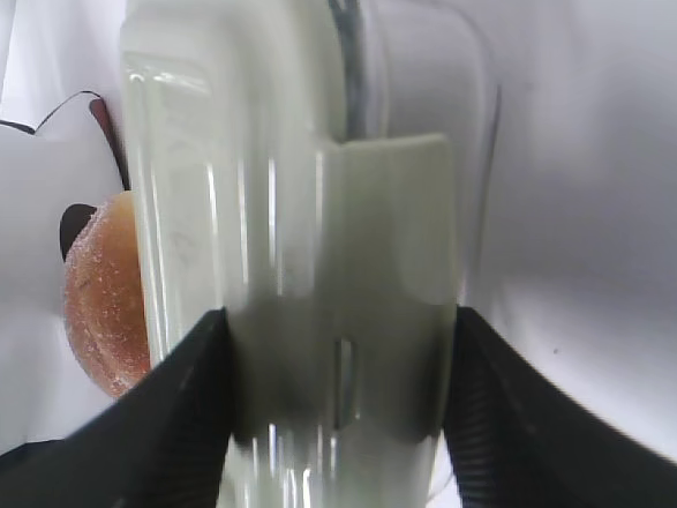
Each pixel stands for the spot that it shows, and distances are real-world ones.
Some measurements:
The spot at <61, 382> and the spot at <597, 372> are 11 inches apart.
The camera sees the spot at <397, 181> at a depth of 3 inches.
From the lens, the spot at <516, 368> is about 4 inches away.
Depth comparison of the spot at <392, 455> and the spot at <597, 372>: the farther is the spot at <597, 372>.
Between the spot at <61, 382> and the spot at <557, 187>, the more distant from the lens is the spot at <61, 382>.
The spot at <653, 161> sits 4 inches from the camera.
As the crow flies, the spot at <557, 187> to the spot at <516, 368> is 2 inches.
Between the spot at <392, 455> and the spot at <397, 181>, the distance is 2 inches.
